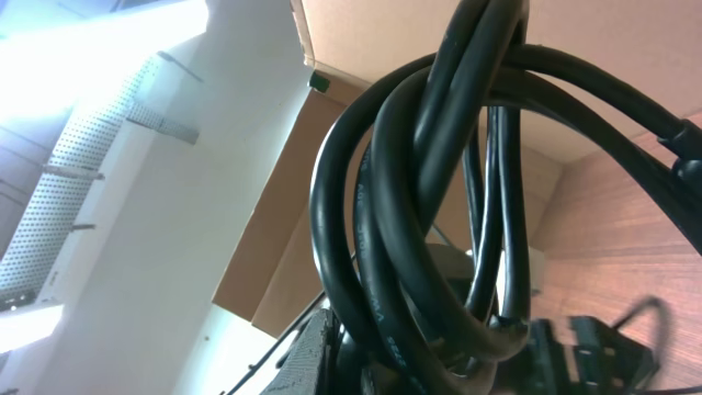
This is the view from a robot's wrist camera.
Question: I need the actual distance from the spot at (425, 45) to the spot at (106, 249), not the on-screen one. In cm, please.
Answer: 270.2 centimetres

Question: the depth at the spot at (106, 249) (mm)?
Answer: 2534 millimetres

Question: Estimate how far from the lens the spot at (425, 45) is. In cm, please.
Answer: 73.0 centimetres

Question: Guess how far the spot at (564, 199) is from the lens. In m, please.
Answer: 0.866 metres

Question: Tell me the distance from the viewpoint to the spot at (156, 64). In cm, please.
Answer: 210.6 centimetres

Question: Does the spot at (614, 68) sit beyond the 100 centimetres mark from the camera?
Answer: no

